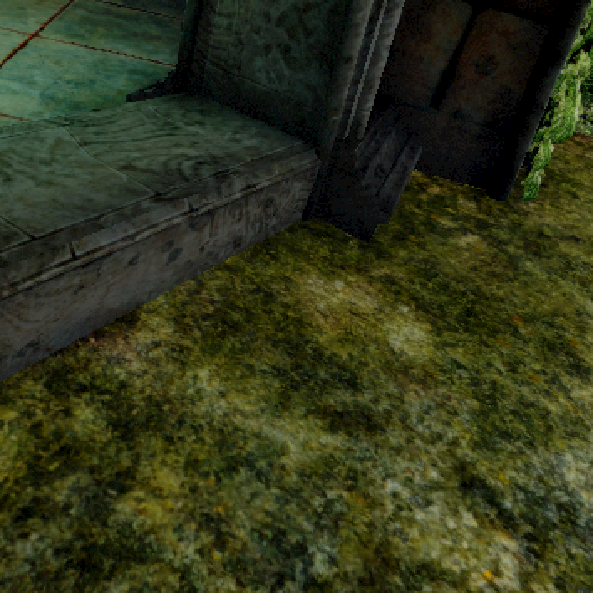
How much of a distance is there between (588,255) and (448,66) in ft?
3.62

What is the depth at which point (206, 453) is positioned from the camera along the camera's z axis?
1341 mm

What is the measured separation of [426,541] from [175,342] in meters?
0.81

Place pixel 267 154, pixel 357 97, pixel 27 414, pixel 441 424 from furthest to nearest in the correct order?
1. pixel 357 97
2. pixel 267 154
3. pixel 441 424
4. pixel 27 414

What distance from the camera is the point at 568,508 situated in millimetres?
1561

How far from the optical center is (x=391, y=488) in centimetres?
144

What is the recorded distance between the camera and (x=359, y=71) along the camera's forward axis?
2.00 m

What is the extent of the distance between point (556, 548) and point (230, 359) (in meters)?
0.92

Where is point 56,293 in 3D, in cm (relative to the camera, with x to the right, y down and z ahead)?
(-60, -1, 127)

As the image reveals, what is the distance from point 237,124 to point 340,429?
1230 millimetres

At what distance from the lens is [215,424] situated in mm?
1409

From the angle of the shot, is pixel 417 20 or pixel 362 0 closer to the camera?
pixel 362 0

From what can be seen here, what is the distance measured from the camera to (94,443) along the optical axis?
4.14ft

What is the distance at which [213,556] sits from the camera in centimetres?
117

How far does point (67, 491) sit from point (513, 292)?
1821mm

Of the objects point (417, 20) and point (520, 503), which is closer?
point (520, 503)

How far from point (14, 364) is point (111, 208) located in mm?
476

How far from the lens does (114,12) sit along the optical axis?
365cm

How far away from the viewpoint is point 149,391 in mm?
1418

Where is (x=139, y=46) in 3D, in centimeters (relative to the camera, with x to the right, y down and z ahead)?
(-102, -164, 324)

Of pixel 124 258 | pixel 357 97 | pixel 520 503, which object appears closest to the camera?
pixel 124 258

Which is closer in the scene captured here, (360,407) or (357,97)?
(360,407)

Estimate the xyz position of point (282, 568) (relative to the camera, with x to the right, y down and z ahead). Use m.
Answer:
(-0.04, 0.56, 1.20)
